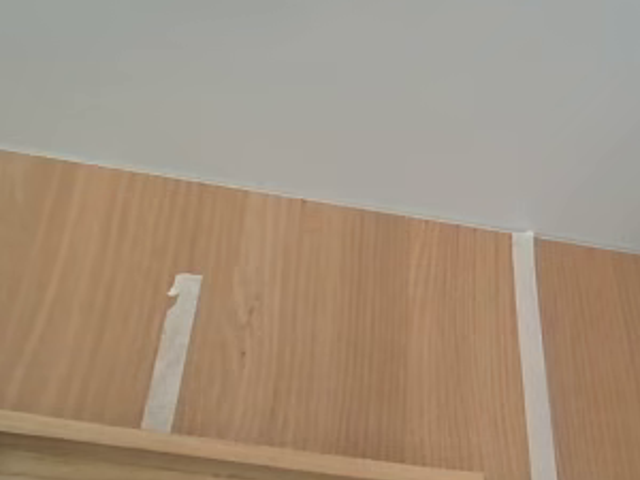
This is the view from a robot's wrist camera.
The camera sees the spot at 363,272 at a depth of 40 centimetres.
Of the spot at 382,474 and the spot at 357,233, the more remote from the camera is the spot at 357,233.
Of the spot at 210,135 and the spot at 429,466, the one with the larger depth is the spot at 210,135.
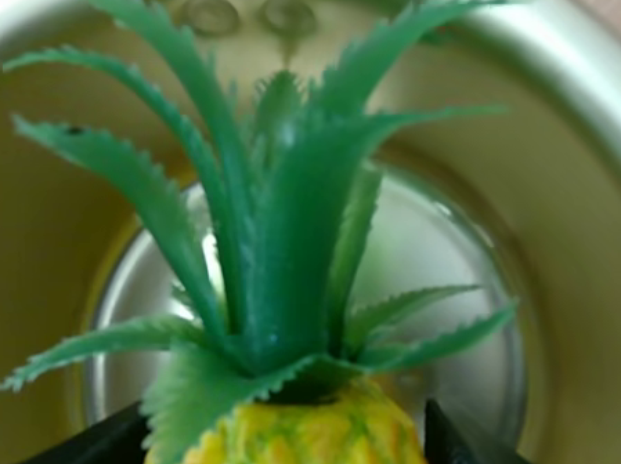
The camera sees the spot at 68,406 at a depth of 16 centimetres.
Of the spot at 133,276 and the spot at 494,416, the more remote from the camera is the spot at 133,276.
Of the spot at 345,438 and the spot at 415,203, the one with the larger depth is the spot at 415,203.
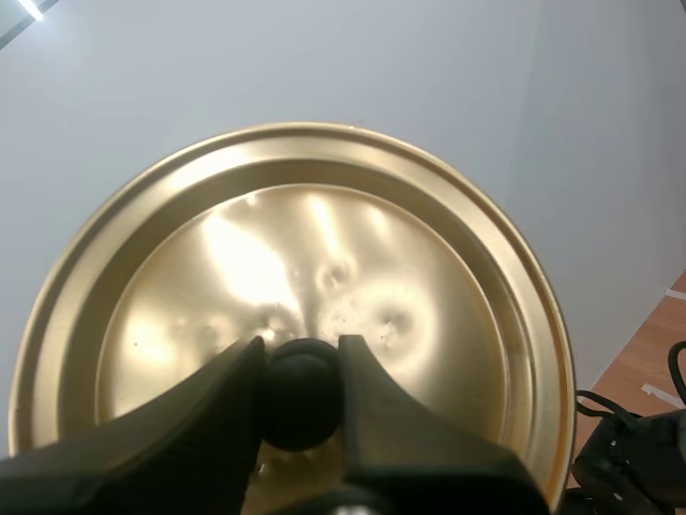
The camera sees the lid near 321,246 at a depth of 16 centimetres.
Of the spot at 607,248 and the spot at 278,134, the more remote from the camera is the spot at 607,248.
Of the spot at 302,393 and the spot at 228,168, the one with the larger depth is the spot at 228,168.
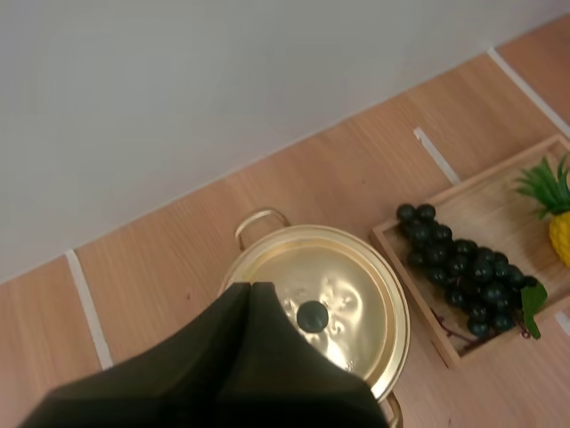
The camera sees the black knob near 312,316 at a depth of 30 centimetres.
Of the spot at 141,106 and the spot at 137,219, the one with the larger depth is the spot at 137,219.
